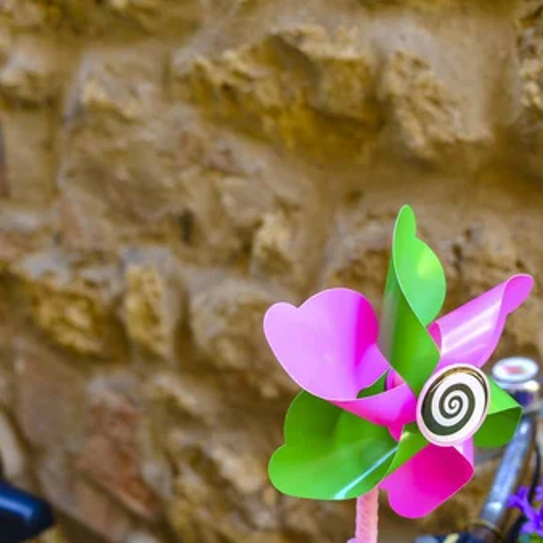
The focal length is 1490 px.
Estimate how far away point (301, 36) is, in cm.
124.0
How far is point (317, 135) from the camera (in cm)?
128.6
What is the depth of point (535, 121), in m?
1.131
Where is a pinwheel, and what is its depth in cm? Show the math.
Pixel: (391, 386)
Edges: (320, 498), (513, 277)
Size in the image = sqrt((513 - 320)**2 + (498 - 277)**2) = 293 px
True size ~ 16.4 cm
Distance = focal length * true size / size in the image = 1490 * 16.4 / 293 = 83.4 cm
